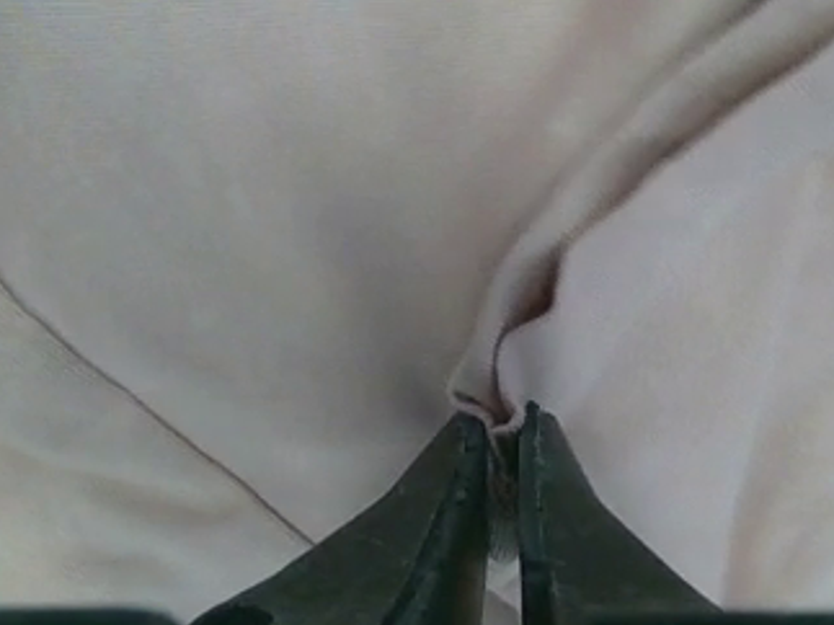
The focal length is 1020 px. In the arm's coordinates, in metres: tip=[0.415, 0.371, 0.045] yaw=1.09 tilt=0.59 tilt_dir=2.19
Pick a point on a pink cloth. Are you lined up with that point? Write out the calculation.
Pink cloth: pixel (228, 94)
Going straight down, the gripper lands at: (478, 390)
Gap right in the picture: about -0.034 m
Gap up in the picture: about 0.048 m
Picture right, in the arm's axes = (cos(yaw), sin(yaw)) = (cos(1.09), sin(1.09)) = (0.462, 0.887)
Picture up, in the arm's axes = (-sin(yaw), cos(yaw)) = (-0.887, 0.462)
Move = gap right * picture right + gap up * picture up = -0.034 * (0.462, 0.887) + 0.048 * (-0.887, 0.462) = (-0.058, -0.008) m
New position = tip + move = (0.415, 0.371) + (-0.058, -0.008) = (0.357, 0.363) m
Length of the move = sqrt((-0.058)^2 + (-0.008)^2) = 0.059 m
Lined up (within 0.02 m)? 0.059 >= 0.02, so no
